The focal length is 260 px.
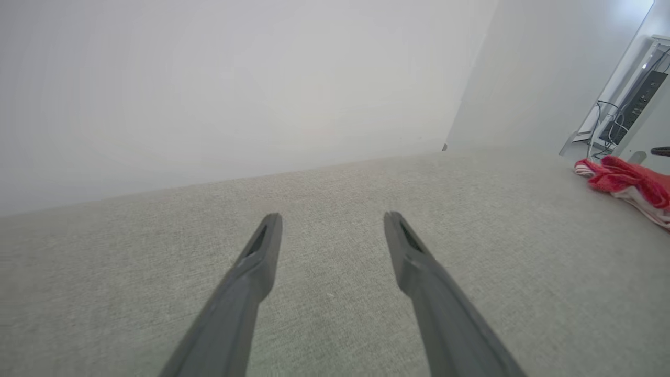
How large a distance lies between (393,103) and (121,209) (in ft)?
1.650

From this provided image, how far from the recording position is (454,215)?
9.10 inches

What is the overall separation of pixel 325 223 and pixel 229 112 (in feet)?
0.925

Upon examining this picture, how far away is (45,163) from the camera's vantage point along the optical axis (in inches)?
12.39

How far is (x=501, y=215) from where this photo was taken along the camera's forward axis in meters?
0.236

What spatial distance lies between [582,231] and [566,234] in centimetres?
2.3

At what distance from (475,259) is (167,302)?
0.212 meters

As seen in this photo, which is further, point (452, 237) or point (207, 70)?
point (207, 70)

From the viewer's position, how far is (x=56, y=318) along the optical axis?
0.141 meters

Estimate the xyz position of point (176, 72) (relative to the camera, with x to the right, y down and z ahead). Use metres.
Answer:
(-0.208, -0.146, 0.339)

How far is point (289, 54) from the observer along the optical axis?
1.316 ft

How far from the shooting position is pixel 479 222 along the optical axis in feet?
0.742

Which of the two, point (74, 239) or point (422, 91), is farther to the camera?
point (422, 91)

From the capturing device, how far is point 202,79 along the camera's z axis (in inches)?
14.16

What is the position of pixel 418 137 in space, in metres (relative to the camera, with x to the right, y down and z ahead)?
(0.218, -0.113, 0.654)

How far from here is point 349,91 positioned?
0.489 m

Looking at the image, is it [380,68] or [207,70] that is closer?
[207,70]
